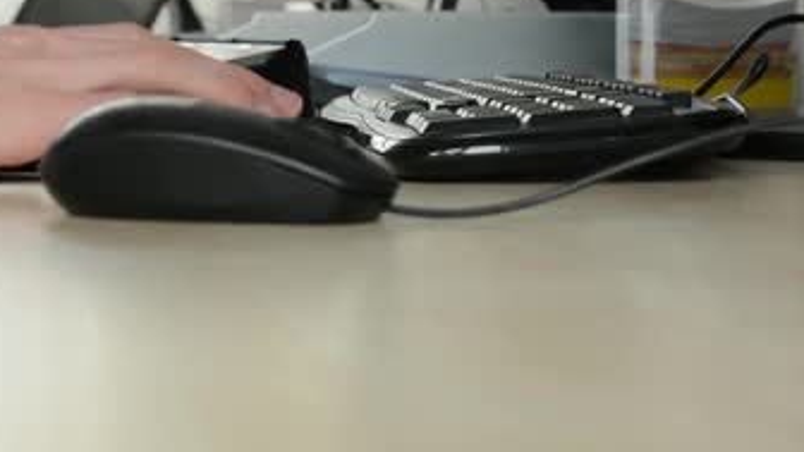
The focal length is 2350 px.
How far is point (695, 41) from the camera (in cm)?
126.3
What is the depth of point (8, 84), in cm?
94.1
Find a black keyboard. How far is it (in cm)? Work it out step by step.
Position in the image: (520, 123)
Opposite edges: (333, 127), (740, 123)
Apparent size = √((740 - 333)² + (127 - 123)²) = 407 px
True size ≈ 16.5 cm
Distance = focal length · true size / apparent size = 2350 · 16.5 / 407 = 95.3 cm
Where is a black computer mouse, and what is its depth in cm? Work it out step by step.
Position in the image: (211, 168)
Opposite edges: (46, 156), (396, 180)
Apparent size = √((396 - 46)² + (180 - 156)²) = 351 px
True size ≈ 12.1 cm
Distance = focal length · true size / apparent size = 2350 · 12.1 / 351 = 81.0 cm
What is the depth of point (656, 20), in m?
1.261
